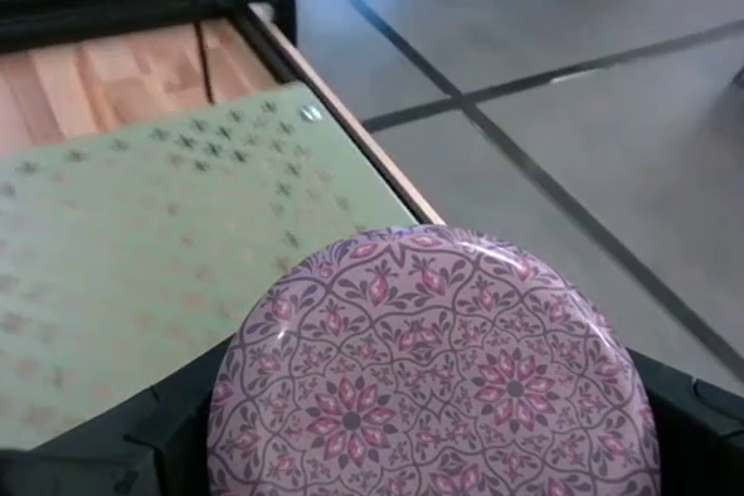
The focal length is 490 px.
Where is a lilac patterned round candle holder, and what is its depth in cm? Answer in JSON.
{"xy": [431, 411], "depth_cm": 6.6}
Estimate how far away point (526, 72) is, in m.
2.076
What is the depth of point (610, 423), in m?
0.064
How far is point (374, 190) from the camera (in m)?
0.191
